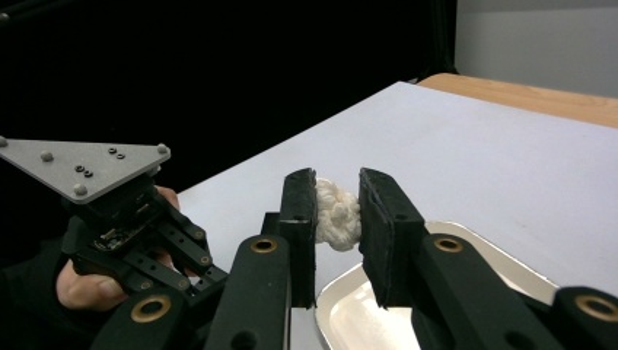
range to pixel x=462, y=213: 0.31 m.
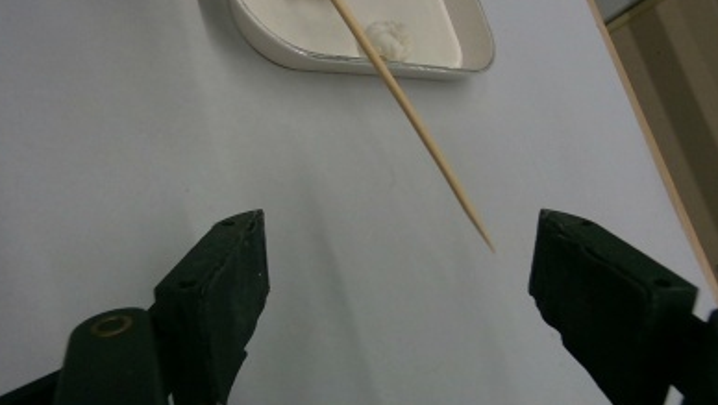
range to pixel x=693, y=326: 0.06 m.
